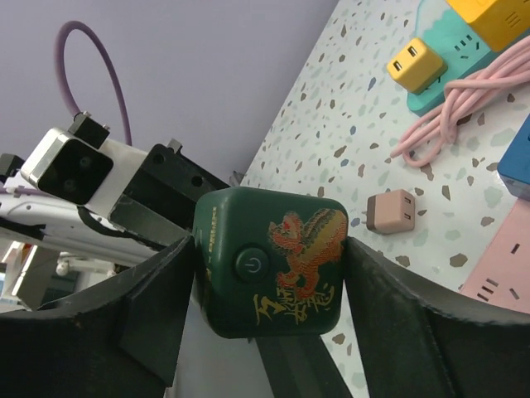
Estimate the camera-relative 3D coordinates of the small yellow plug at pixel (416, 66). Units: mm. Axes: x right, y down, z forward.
(141, -133, 314)

